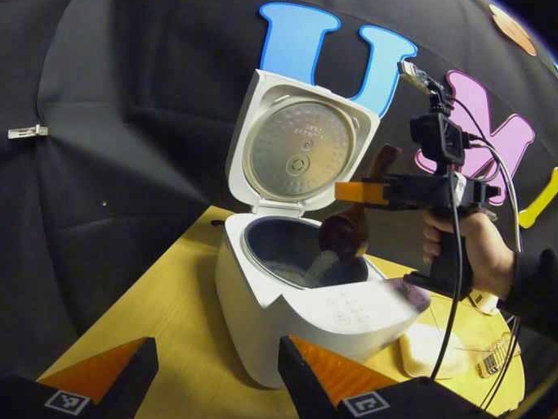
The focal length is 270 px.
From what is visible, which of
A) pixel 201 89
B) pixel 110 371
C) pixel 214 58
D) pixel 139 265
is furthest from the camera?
pixel 139 265

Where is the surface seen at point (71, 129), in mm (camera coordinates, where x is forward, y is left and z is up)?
(439, 461, 226)

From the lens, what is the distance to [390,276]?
0.699 m

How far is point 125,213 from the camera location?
645mm

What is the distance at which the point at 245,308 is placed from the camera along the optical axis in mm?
284

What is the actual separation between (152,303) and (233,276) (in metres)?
0.153

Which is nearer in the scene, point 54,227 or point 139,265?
point 54,227

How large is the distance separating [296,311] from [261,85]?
310 mm

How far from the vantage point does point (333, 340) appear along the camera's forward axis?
0.203 meters

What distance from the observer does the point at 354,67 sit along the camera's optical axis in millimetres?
460

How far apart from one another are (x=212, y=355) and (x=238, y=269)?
5.77 inches

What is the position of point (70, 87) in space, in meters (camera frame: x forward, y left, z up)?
(0.392, 0.444, 0.336)

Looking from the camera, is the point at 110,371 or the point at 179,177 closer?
the point at 110,371

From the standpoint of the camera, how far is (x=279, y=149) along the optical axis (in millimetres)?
409

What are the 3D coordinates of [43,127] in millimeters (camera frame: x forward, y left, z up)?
(371, 492, 223)

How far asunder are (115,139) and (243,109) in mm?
396

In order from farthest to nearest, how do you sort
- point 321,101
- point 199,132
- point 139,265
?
point 139,265, point 199,132, point 321,101

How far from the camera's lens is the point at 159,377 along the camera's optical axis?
0.760 feet

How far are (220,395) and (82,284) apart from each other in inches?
23.87

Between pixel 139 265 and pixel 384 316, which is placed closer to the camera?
pixel 384 316

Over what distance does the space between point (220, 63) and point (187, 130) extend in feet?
0.653

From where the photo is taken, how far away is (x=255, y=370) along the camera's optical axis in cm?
26.1

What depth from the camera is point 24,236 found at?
38.2cm
